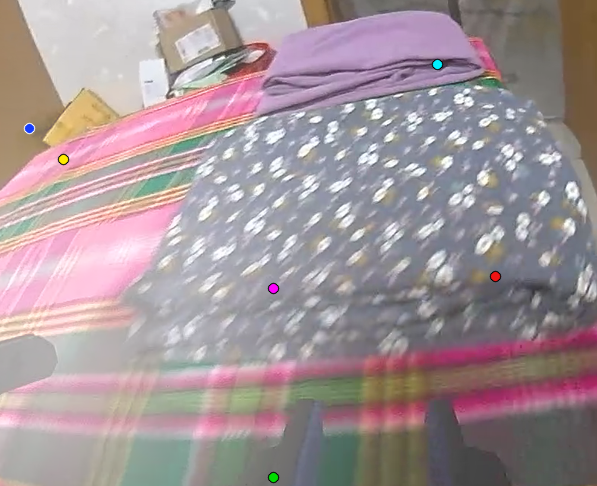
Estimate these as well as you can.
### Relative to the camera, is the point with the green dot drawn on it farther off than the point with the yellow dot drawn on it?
nope

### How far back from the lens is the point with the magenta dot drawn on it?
around 21.5 centimeters

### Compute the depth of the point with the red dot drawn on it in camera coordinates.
around 16.4 centimeters

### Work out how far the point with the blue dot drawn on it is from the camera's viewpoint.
around 139.3 centimeters

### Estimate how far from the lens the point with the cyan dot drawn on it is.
around 42.3 centimeters

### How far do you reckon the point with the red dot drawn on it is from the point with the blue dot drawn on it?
around 164.6 centimeters

